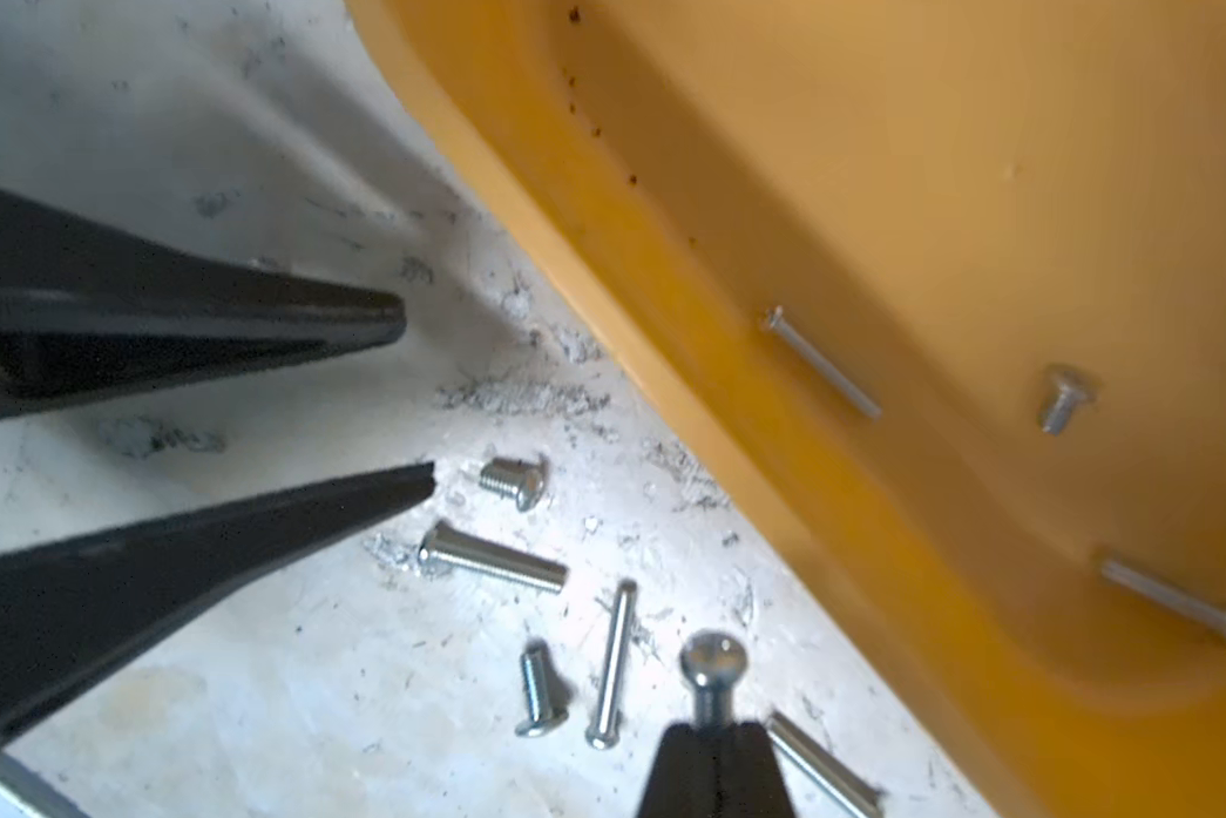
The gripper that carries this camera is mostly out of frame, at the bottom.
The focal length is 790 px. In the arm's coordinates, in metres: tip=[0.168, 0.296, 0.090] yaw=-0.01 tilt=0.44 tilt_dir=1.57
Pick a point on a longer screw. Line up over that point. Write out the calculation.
Longer screw: pixel (445, 546)
Where the gripper would land: (678, 553)
Gap right in the picture ~ -0.052 m
Gap up in the picture ~ 0.002 m
Picture right, in the arm's axes = (cos(yaw), sin(yaw)) = (cos(-0.01), sin(-0.01)) = (1.000, -0.010)
Picture up, in the arm's axes = (-sin(yaw), cos(yaw)) = (0.010, 1.000)
Move = gap right * picture right + gap up * picture up = -0.052 * (1.000, -0.010) + 0.002 * (0.010, 1.000) = (-0.052, 0.003) m
Target = tip + move = (0.168, 0.296) + (-0.052, 0.003) = (0.116, 0.299) m
Distance to move = sqrt((-0.052)**2 + 0.003**2) = 0.052 m
Lined up to begin with (within 0.02 m)? 0.052 >= 0.02, so no
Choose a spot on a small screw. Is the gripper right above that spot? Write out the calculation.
Small screw: pixel (508, 477)
Where the gripper would land: (678, 553)
Gap right in the picture ~ -0.038 m
Gap up in the picture ~ 0.017 m
Picture right, in the arm's axes = (cos(yaw), sin(yaw)) = (cos(-0.01), sin(-0.01)) = (1.000, -0.010)
Picture up, in the arm's axes = (-sin(yaw), cos(yaw)) = (0.010, 1.000)
Move = gap right * picture right + gap up * picture up = -0.038 * (1.000, -0.010) + 0.017 * (0.010, 1.000) = (-0.038, 0.017) m
Target = tip + move = (0.168, 0.296) + (-0.038, 0.017) = (0.130, 0.313) m
Distance to move = sqrt((-0.038)**2 + 0.017**2) = 0.042 m
Lined up (within 0.02 m)? 0.042 >= 0.02, so no
